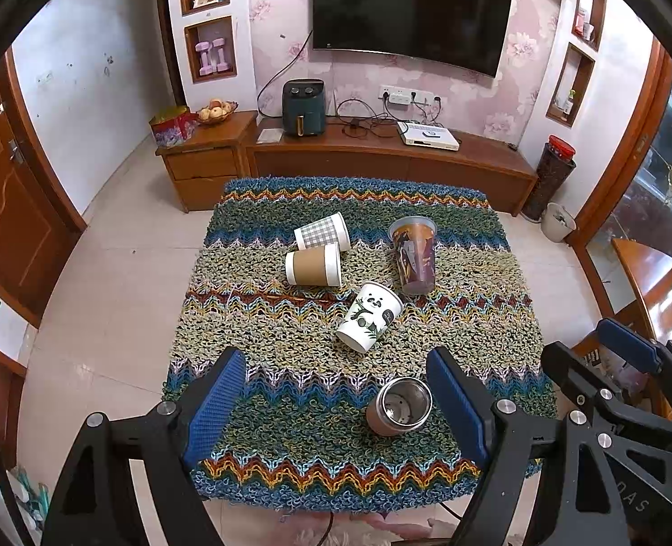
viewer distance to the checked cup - 44.4 cm
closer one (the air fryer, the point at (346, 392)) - the point at (346, 392)
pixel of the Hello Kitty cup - no Hello Kitty cup in this image
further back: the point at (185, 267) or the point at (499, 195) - the point at (499, 195)
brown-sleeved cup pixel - (313, 267)
